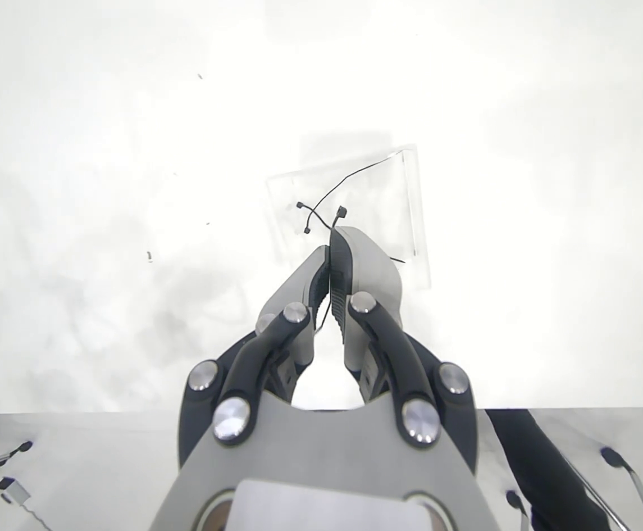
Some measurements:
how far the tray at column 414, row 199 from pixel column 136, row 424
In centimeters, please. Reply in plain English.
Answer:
I get 220.6 centimeters.
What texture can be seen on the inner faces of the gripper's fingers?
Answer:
The inner faces have dark, ridged grip surfaces.
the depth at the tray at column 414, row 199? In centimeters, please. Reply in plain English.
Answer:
Maybe 18.0 centimeters.
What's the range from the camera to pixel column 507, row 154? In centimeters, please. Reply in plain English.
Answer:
It's about 15.5 centimeters away.
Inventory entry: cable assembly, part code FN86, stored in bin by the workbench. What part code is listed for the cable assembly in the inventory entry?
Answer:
The part code listed is FN86.
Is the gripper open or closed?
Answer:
The gripper is closed or nearly closed, with its fingertips brought together.
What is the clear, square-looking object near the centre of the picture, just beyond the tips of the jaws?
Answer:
It looks like a shallow transparent plastic tray or box.
